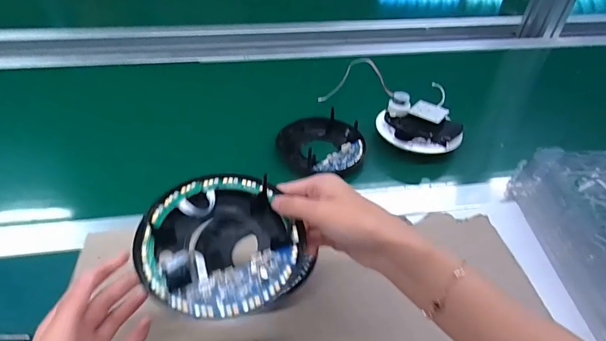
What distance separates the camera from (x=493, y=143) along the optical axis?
3.505 ft

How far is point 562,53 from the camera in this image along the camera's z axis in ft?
2.799

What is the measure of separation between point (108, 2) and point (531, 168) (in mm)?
1404

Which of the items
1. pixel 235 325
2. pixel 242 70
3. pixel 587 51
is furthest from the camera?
pixel 587 51

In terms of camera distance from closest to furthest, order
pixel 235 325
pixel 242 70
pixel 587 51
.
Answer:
pixel 235 325 → pixel 242 70 → pixel 587 51

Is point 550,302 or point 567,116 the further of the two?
point 567,116

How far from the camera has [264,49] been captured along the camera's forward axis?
2.799ft

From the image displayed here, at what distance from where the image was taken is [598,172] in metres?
0.465

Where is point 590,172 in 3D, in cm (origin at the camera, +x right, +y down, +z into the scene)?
(36.0, 0.2, 46.8)

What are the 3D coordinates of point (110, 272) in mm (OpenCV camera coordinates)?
(-161, 85, 313)

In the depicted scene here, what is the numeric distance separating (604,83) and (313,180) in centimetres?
82.2

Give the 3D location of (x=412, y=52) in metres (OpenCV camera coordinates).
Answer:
(0.253, -0.273, 0.865)

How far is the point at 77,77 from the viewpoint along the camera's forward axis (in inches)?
29.55

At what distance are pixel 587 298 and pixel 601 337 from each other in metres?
0.036

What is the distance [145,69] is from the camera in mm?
759

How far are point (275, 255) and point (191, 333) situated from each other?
15.6 centimetres

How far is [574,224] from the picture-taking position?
0.397 metres

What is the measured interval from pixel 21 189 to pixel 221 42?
0.523m

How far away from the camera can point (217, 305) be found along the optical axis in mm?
265

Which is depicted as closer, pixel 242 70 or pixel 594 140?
pixel 242 70

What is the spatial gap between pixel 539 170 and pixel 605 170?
0.090 metres

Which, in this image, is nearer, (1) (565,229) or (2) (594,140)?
(1) (565,229)

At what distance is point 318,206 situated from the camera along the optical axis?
0.933 ft
